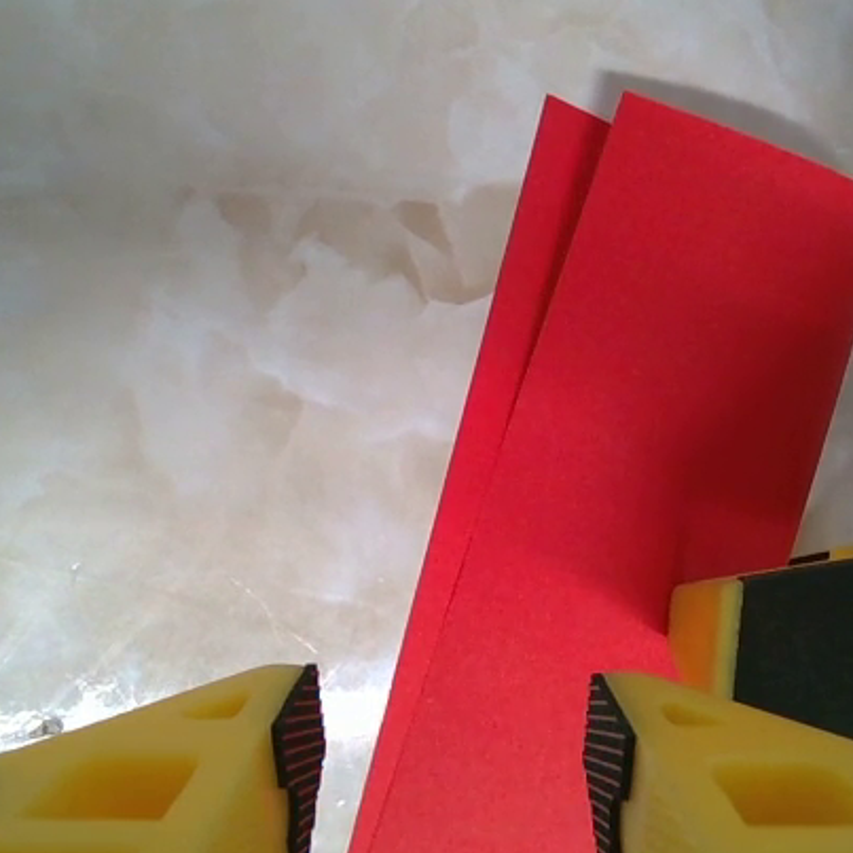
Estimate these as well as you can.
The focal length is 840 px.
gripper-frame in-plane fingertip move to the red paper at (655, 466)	4.9 cm right, then 3.2 cm down
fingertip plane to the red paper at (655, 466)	11.0 cm
